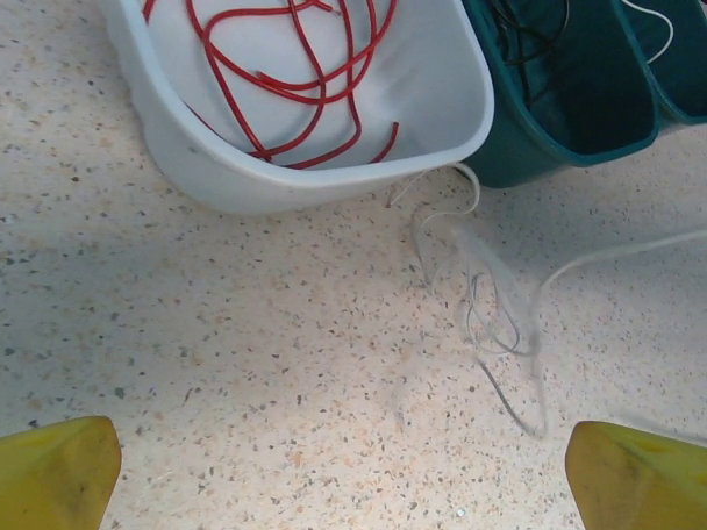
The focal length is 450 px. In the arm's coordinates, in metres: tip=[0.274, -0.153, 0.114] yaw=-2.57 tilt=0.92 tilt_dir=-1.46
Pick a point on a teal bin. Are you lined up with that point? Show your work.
Teal bin: pixel (576, 105)
Spot straight below the gripper: (210, 435)
Gap right in the picture ~ 0.247 m
Gap up in the picture ~ 0.237 m
Picture right, in the arm's axes = (cos(yaw), sin(yaw)) = (cos(-2.57), sin(-2.57)) = (-0.841, -0.541)
Picture up, in the arm's axes = (-sin(yaw), cos(yaw)) = (0.541, -0.841)
Move = gap right * picture right + gap up * picture up = 0.247 * (-0.841, -0.541) + 0.237 * (0.541, -0.841) = (-0.080, -0.333) m
Goal = tip + move = (0.274, -0.153) + (-0.080, -0.333) = (0.194, -0.486) m
Distance to move = sqrt((-0.080)**2 + (-0.333)**2) = 0.342 m
Lined up (within 0.02 m)? 0.342 >= 0.02, so no
